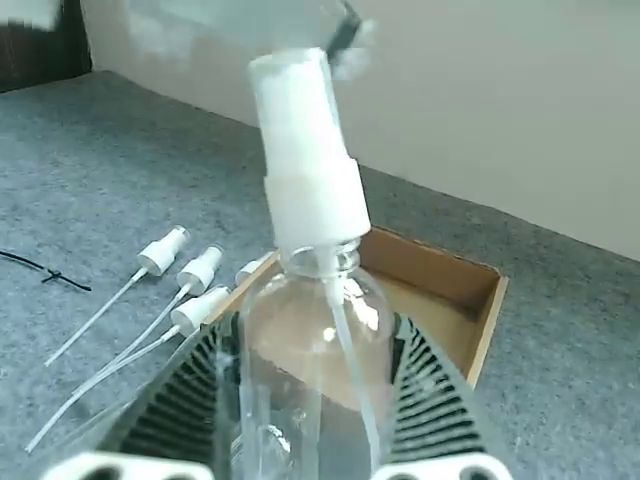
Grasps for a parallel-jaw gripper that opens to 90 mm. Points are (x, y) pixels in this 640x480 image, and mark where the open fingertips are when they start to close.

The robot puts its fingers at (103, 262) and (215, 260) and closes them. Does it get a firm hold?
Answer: No

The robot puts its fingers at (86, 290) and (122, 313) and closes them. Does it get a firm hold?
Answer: No

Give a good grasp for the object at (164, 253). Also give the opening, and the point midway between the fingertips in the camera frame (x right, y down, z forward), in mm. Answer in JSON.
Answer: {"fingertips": [[112, 290], [201, 236]], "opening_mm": 85, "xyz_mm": [-135, 16, 358]}

